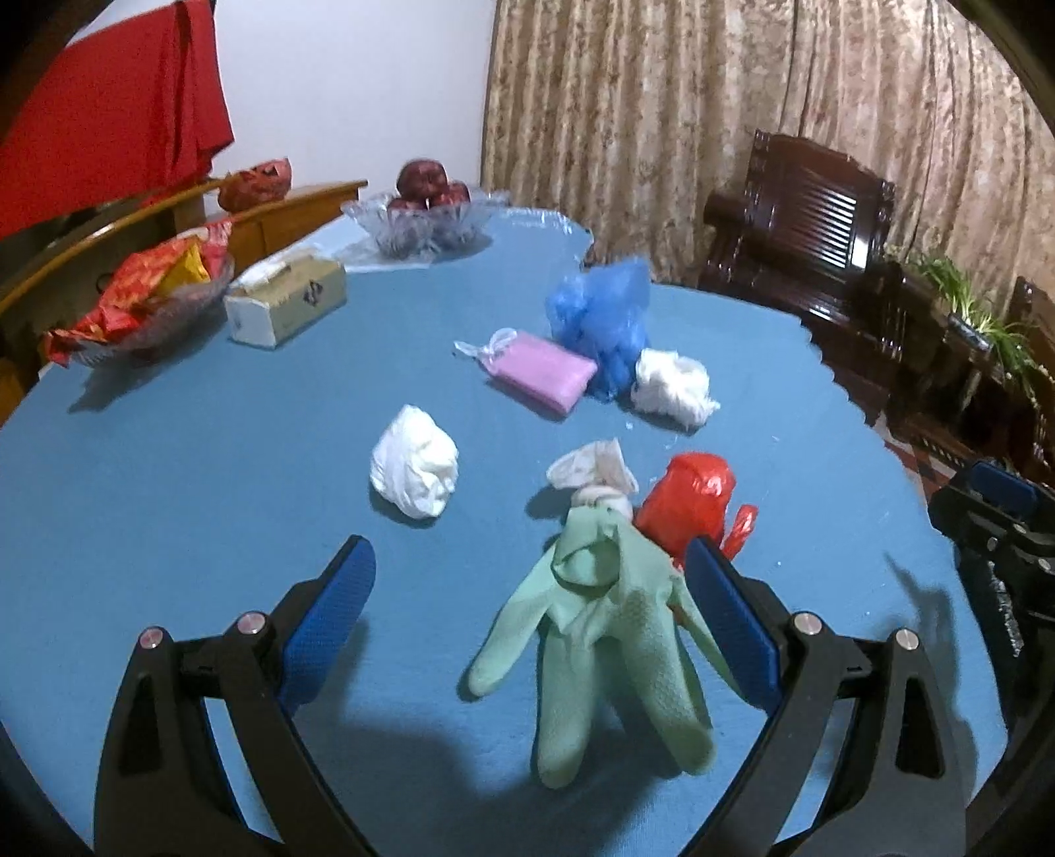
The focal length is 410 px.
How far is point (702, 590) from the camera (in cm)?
9.7
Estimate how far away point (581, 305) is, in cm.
29.5
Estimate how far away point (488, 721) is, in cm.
12.9
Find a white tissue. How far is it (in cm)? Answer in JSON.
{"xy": [415, 456], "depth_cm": 18.6}
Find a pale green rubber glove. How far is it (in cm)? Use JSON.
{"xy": [602, 581], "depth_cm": 16.1}
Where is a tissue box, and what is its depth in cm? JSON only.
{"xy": [272, 308], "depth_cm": 31.0}
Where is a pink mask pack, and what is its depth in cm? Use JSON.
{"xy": [554, 376], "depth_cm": 26.9}
